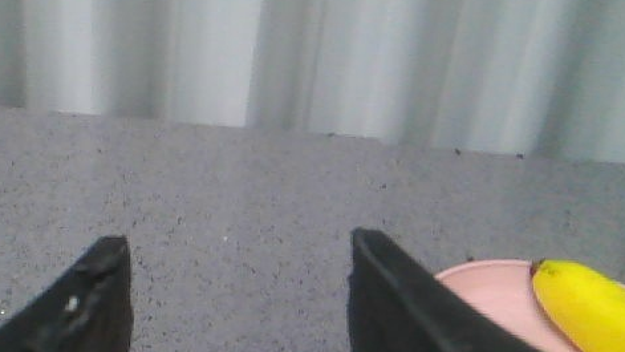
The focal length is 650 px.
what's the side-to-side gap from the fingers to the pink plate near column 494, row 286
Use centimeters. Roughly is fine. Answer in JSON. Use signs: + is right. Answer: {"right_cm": 17}
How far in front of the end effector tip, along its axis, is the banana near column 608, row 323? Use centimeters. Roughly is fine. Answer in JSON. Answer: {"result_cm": 20}
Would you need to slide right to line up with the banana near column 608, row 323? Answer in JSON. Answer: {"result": true}
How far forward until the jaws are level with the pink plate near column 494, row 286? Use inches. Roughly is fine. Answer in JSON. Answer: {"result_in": 10}
